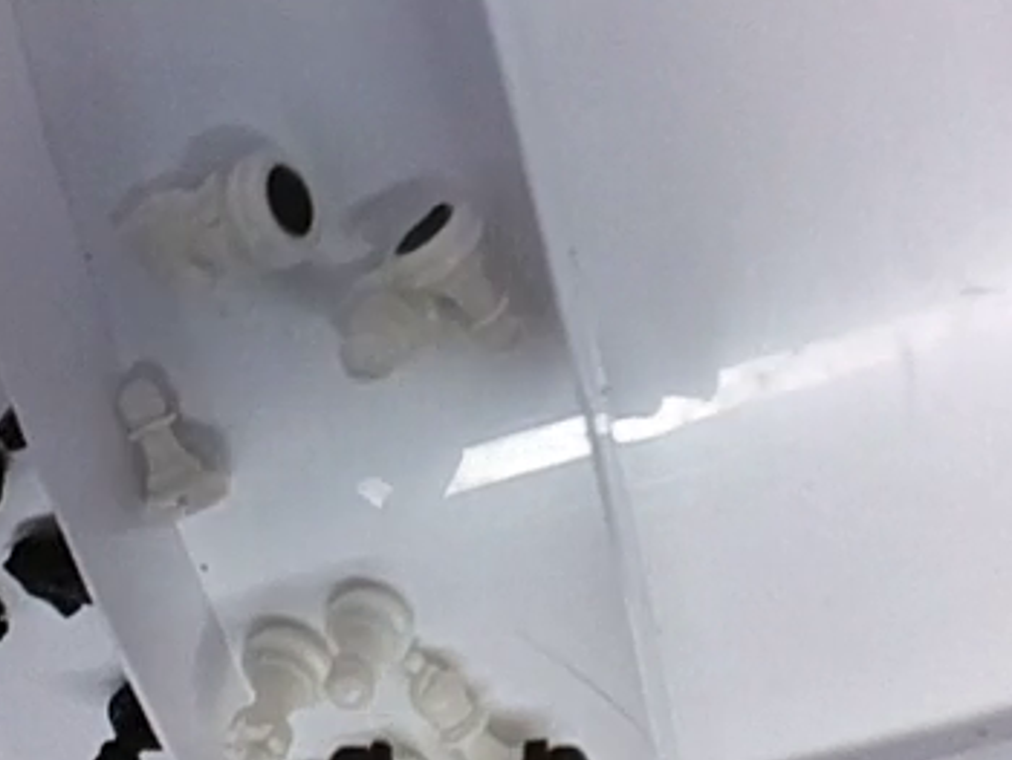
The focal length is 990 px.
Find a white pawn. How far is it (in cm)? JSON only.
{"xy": [368, 616], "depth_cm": 17.2}
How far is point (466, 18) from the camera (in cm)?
14.3
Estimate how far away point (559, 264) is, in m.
0.15
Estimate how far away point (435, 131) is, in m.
0.15
